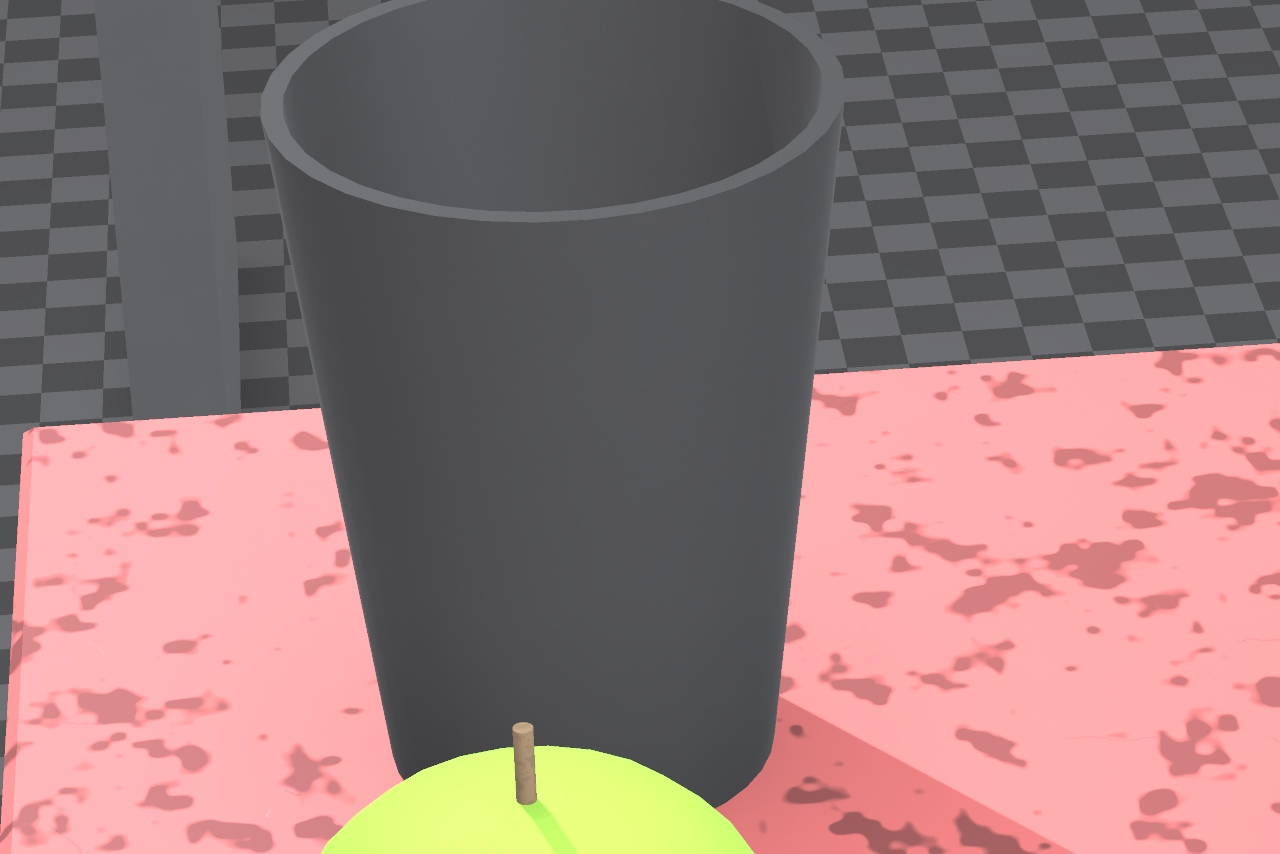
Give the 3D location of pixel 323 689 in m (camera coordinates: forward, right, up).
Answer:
(0.754, -0.047, -0.039)

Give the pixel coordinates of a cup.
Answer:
[566,358]

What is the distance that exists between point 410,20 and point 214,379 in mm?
1748

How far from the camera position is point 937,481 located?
0.803 m

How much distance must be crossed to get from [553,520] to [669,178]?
68 mm

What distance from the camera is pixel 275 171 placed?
0.684 m

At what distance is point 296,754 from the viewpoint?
739 millimetres

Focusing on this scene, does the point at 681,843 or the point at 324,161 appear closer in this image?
the point at 681,843

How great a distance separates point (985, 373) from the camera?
0.833 meters

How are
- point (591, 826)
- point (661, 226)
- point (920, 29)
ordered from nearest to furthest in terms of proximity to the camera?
point (591, 826) → point (661, 226) → point (920, 29)

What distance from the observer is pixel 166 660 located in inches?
30.04

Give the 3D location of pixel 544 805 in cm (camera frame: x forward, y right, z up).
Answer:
(61.4, -1.1, -4.5)

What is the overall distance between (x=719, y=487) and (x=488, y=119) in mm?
73

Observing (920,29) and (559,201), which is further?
(920,29)

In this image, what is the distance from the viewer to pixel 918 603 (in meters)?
0.770

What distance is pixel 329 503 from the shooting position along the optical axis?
803 millimetres

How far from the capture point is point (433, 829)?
0.613 metres

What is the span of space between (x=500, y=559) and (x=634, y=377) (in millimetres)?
35
